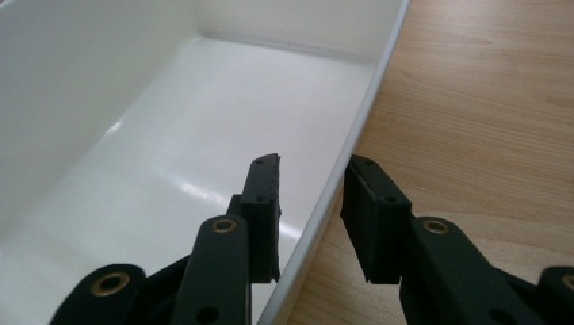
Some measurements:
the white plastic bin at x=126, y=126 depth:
0.225 m.
